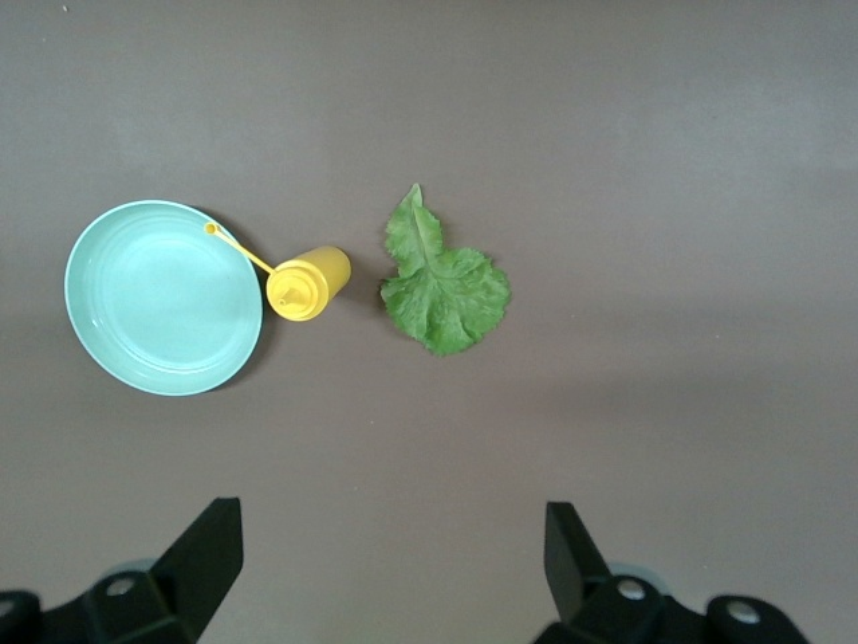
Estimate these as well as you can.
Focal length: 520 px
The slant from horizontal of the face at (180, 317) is 2°.
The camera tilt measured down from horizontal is 78°.
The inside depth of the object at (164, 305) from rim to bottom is 2 centimetres.
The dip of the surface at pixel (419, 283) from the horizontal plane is 3°.
